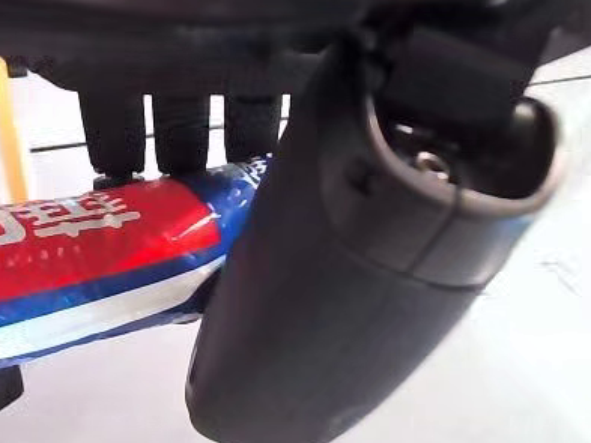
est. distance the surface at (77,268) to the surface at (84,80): 4 cm.
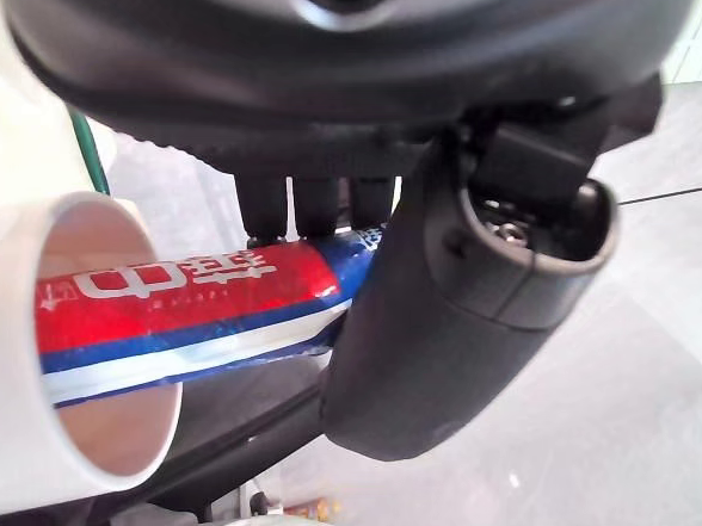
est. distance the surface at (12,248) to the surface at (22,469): 4 cm.
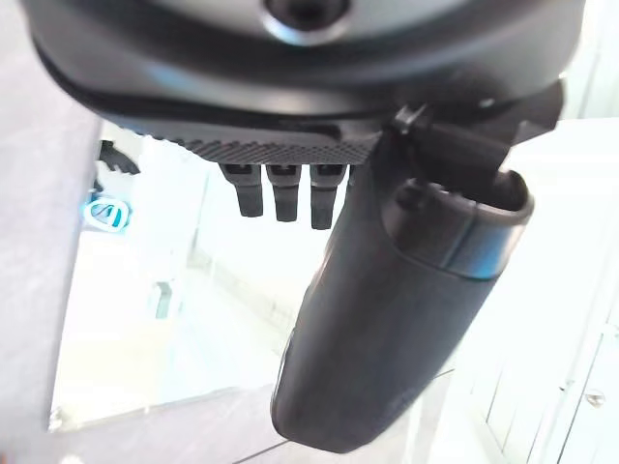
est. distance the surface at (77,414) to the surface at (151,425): 14 cm.
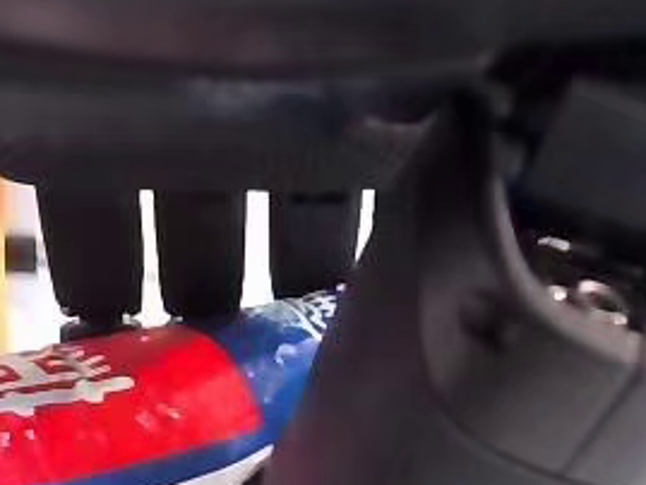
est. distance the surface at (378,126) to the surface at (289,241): 7 cm.
